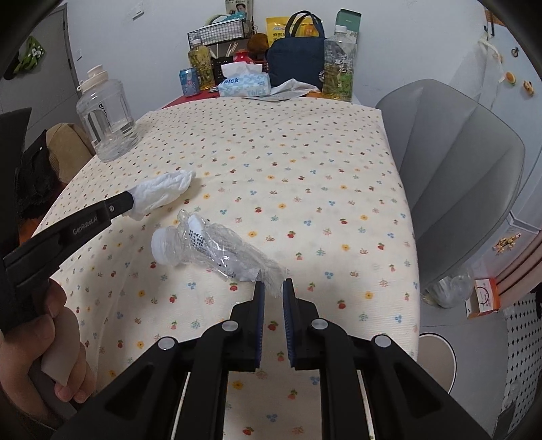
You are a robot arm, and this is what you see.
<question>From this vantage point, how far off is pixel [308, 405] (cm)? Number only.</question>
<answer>10.8</answer>
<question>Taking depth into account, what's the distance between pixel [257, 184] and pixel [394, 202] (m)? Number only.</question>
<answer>0.173</answer>
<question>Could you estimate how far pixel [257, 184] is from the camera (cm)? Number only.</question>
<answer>24.9</answer>
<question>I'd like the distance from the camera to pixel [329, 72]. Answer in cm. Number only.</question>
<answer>42.2</answer>
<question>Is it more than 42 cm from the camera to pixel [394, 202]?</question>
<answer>no</answer>
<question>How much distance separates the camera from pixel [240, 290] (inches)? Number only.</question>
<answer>6.6</answer>
